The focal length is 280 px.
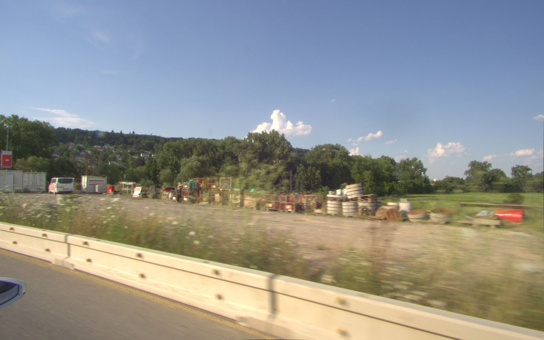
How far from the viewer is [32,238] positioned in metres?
5.35

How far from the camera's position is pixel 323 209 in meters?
15.1

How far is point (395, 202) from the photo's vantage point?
16.1m

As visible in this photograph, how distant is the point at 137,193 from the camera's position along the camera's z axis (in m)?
30.0

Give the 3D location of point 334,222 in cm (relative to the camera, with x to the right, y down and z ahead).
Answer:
(258, 188, 1155)

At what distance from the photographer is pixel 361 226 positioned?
10.3 meters

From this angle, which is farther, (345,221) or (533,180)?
(345,221)

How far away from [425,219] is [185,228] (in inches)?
376

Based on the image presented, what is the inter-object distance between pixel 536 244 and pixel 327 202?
9.43 metres

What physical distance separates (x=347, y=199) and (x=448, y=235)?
269 inches

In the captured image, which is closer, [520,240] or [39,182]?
[520,240]

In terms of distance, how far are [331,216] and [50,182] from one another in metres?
38.4

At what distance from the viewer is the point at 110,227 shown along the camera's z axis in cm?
496

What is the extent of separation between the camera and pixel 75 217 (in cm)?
640

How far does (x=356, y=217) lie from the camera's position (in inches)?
519

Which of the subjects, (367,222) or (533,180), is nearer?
(533,180)

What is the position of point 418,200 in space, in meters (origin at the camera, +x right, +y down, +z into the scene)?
(7.86, 1.33, 14.95)

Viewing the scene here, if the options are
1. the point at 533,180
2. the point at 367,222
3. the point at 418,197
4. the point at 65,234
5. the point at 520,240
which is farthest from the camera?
the point at 418,197

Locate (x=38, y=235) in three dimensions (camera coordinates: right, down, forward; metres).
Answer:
(-4.34, 1.07, 5.15)

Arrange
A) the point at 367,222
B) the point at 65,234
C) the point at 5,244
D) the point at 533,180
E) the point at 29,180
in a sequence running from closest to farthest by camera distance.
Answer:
the point at 533,180 → the point at 65,234 → the point at 5,244 → the point at 367,222 → the point at 29,180

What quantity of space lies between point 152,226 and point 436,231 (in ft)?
28.9

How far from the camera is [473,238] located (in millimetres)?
8072

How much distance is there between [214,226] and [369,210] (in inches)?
286
